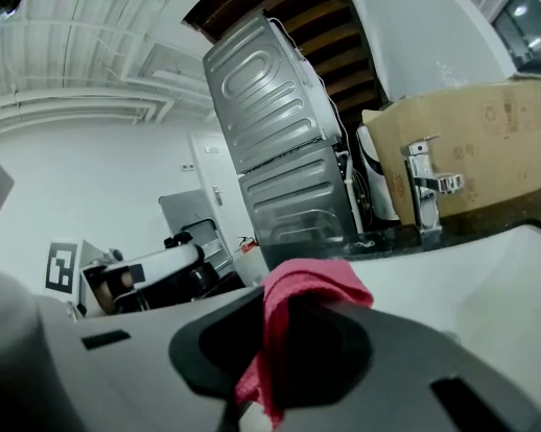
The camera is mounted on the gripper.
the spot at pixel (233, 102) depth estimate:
68.7 cm.
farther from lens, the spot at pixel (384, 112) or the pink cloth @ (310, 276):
The spot at pixel (384, 112).
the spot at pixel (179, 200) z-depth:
174.8 cm.
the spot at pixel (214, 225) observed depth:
202.4 cm.
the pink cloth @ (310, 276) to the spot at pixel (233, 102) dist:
87.8 cm.
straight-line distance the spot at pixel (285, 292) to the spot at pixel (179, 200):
200.7 cm.
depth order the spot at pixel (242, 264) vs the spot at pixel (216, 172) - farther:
The spot at pixel (216, 172).
